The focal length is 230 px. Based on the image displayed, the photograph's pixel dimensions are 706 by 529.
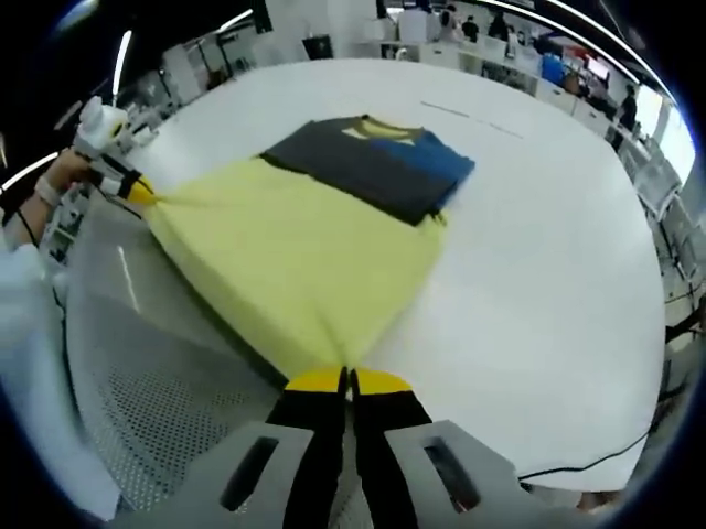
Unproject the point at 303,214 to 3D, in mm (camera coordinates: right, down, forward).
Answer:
(-51, -58, 259)

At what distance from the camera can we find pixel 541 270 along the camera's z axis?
0.203 m

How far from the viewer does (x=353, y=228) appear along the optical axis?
0.241 m

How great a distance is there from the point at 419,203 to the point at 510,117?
0.489 meters

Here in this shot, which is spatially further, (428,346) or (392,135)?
(392,135)

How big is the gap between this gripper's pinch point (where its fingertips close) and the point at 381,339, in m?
0.069

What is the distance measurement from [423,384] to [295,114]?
60.3cm

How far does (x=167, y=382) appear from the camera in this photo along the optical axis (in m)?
0.186

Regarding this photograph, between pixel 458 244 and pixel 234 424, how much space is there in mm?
296

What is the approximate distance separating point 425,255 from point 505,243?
0.354ft

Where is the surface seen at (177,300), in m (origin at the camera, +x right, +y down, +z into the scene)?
(-0.225, 0.046, 0.244)

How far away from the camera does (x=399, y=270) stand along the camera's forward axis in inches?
8.36

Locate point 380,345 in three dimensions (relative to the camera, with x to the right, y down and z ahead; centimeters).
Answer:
(2.7, 6.9, 19.2)

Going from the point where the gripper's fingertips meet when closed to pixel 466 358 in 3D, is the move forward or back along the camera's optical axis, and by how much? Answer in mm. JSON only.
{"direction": "forward", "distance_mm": 47}

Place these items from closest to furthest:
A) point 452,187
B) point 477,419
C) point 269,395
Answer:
point 477,419, point 269,395, point 452,187

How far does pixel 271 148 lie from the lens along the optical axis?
1.218ft

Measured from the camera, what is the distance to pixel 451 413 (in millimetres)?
152

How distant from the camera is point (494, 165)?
11.91 inches

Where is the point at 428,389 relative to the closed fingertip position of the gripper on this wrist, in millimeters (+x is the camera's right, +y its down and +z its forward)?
(55, 49, 40)

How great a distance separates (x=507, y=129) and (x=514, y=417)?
1.795 ft

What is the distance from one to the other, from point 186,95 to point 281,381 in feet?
20.049

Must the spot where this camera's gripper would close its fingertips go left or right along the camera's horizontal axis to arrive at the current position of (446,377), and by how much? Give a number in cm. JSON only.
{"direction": "right", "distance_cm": 7.1}

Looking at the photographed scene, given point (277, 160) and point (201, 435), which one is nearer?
point (201, 435)

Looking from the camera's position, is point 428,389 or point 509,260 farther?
point 509,260

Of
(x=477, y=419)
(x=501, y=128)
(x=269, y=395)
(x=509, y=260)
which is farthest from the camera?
(x=501, y=128)

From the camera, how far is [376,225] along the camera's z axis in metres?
0.244

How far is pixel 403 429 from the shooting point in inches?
2.37
